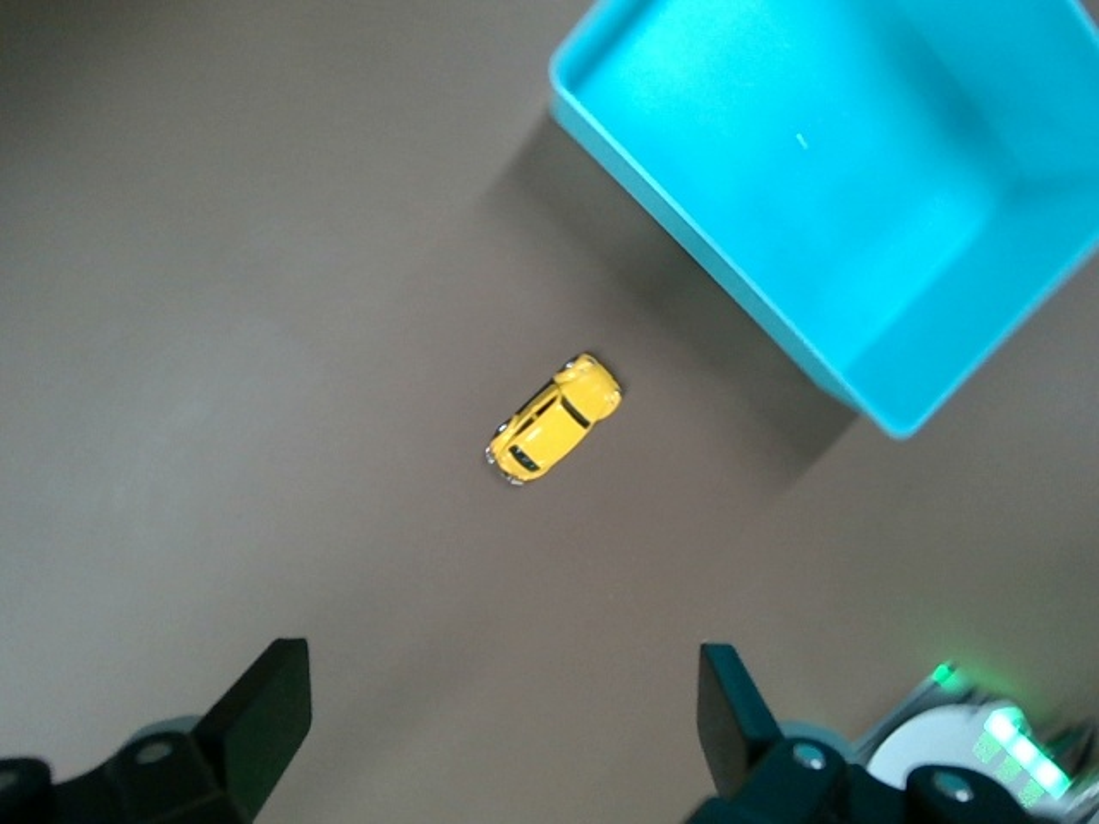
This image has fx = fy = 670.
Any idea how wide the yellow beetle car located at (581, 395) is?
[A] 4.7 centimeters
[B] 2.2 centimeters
A
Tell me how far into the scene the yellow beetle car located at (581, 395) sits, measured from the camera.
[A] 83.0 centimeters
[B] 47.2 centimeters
B
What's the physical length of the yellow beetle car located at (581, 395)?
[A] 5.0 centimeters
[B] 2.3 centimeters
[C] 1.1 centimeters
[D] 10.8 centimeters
D
